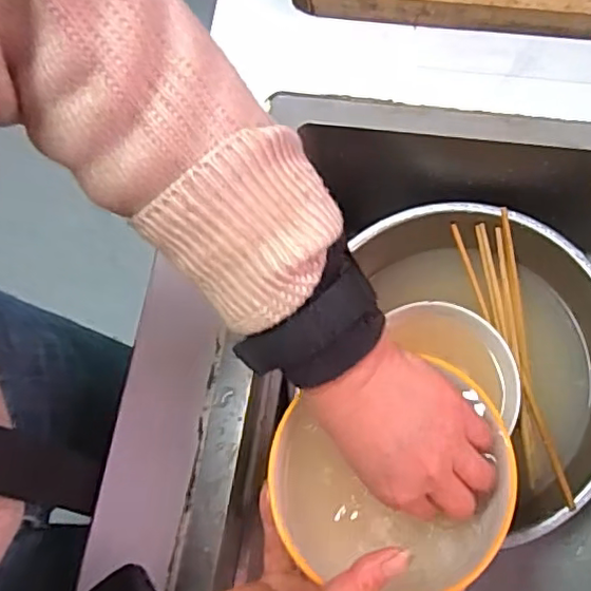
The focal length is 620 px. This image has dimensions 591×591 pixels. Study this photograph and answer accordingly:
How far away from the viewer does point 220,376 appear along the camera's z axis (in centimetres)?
46.0

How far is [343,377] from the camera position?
1.046ft

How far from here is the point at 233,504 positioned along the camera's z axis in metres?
0.448

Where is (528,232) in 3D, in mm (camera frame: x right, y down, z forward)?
(215, -58, 539)

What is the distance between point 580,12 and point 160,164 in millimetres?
378

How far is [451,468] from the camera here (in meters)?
0.333

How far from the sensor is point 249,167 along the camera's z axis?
0.892 ft

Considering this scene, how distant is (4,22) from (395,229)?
0.381 metres

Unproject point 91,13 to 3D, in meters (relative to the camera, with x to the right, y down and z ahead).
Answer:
(-0.066, -0.096, 0.229)

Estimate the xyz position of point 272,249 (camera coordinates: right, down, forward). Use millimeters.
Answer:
(-7, -21, 280)

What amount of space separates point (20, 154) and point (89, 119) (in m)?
1.380

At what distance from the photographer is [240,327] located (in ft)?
1.000

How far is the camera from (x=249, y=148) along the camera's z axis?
0.270 metres

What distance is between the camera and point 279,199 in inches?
11.02

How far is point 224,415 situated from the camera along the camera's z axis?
44.9 centimetres

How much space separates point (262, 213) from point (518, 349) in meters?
0.359
